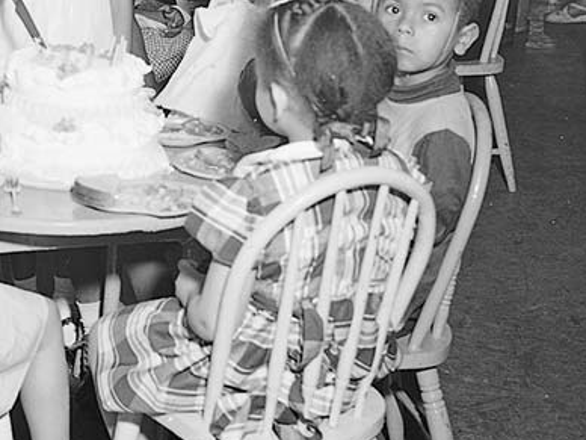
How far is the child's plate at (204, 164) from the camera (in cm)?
284.0
